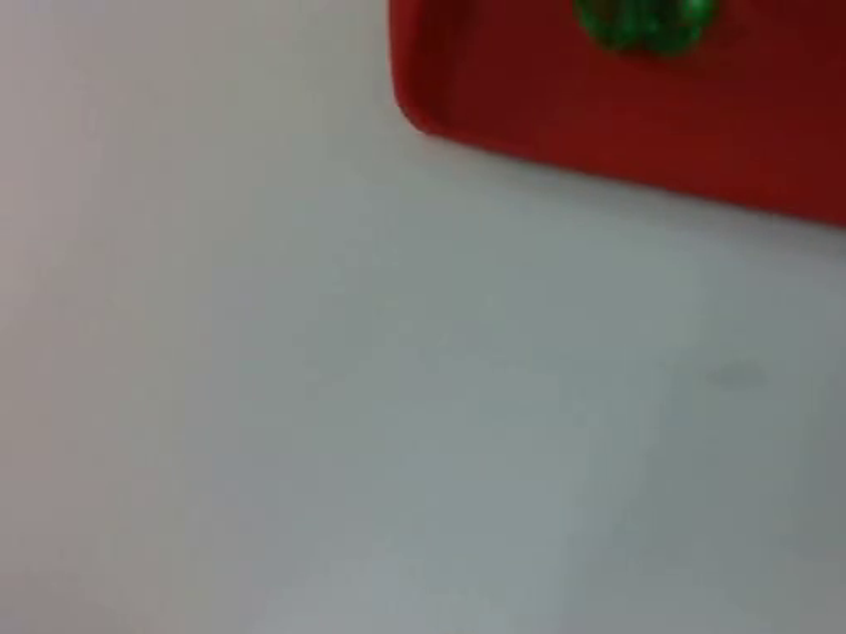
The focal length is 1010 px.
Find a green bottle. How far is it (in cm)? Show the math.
Location: (663, 25)
Endpoints: (584, 27), (706, 27)
Size in the image = 706 - 584 = 122 px
Real size ~ 4.8 cm
Distance from the camera = focal length * real size / size in the image = 1010 * 4.8 / 122 = 39.7 cm
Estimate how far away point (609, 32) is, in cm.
40.3
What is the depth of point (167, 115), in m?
0.448
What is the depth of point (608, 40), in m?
0.408
